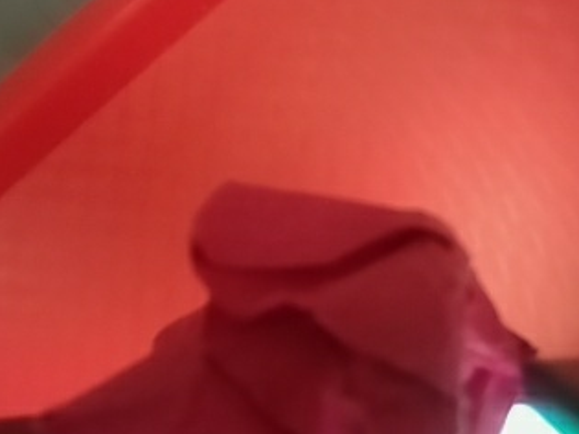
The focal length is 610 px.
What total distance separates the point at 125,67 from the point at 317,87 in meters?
0.05

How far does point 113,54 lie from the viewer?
151 mm

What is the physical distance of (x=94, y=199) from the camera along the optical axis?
0.519 feet

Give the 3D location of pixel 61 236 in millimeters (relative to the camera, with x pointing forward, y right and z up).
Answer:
(161, -60, -5)

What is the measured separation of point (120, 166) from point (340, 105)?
0.191ft

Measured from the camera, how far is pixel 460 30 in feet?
0.47

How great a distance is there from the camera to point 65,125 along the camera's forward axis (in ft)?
0.51

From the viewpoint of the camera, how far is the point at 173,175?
0.16m

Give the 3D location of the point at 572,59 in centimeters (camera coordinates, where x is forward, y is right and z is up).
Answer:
(14.3, 6.9, 3.8)

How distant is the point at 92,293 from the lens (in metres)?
0.16

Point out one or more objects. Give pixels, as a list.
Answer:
- red paper [326, 346]

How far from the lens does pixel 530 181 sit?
149 mm

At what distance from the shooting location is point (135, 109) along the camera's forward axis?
0.15m
